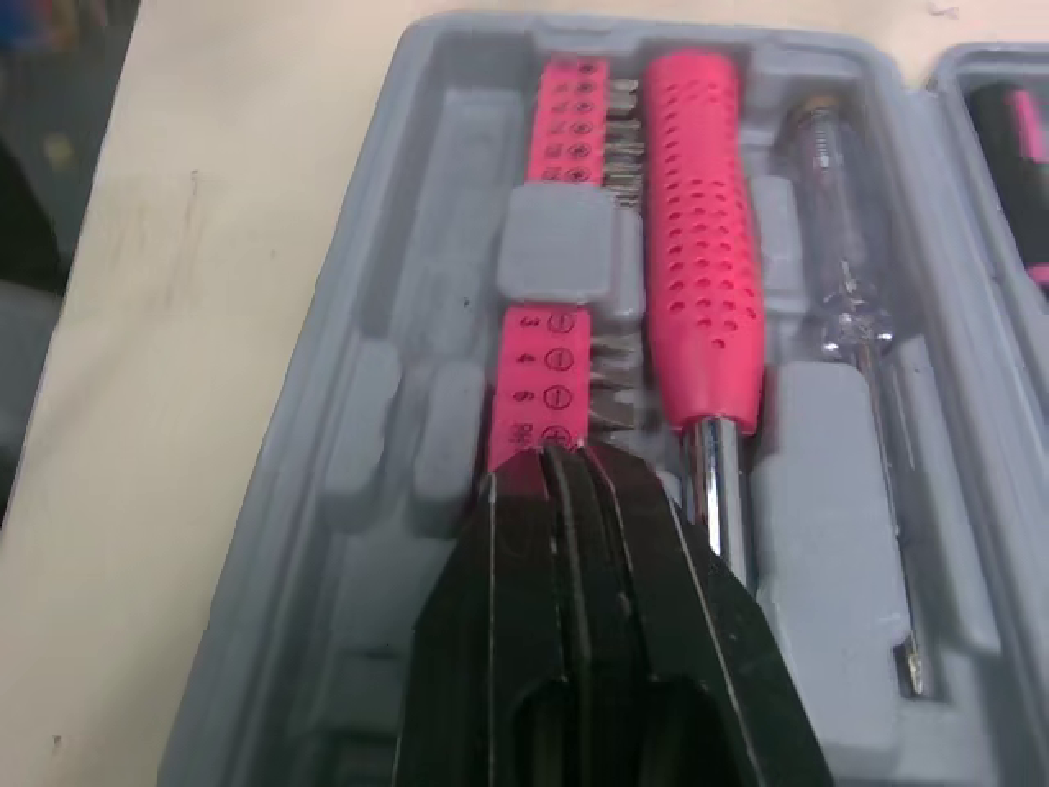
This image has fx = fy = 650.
1. I need the width of the pink driver handle. Answer in inches.
0.9
